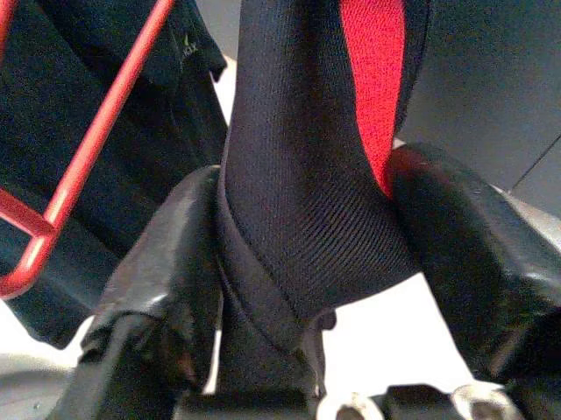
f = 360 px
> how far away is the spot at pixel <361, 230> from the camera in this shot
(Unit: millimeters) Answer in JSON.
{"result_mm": 85}
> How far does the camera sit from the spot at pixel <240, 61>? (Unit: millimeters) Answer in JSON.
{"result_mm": 85}
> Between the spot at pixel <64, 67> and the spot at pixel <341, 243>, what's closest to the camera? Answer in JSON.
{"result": "spot at pixel <341, 243>"}
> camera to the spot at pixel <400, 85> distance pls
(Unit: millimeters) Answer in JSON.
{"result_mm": 89}
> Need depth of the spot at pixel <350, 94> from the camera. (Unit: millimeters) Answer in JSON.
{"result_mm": 87}
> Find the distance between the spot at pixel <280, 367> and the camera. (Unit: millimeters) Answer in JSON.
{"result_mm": 84}
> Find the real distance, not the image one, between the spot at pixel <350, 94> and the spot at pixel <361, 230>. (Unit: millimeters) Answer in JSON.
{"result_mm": 33}
